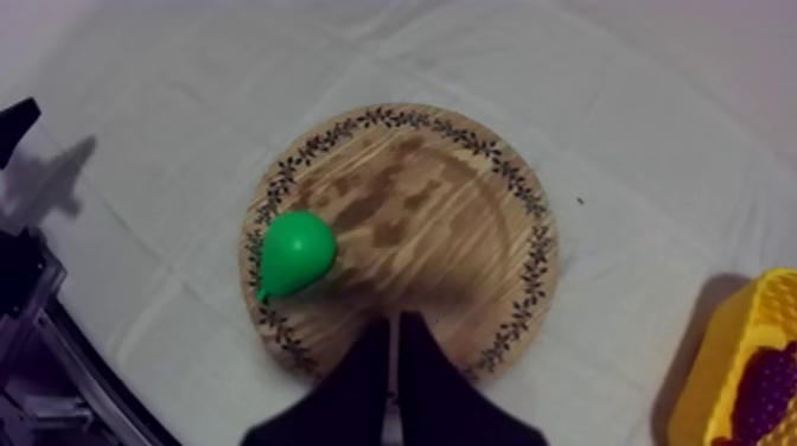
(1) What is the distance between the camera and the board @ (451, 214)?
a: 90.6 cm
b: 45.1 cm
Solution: b
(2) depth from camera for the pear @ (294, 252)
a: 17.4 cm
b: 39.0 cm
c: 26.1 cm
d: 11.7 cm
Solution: b
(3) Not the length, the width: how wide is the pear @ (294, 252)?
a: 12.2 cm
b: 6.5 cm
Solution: b
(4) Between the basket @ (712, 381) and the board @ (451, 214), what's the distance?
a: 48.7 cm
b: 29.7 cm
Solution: b
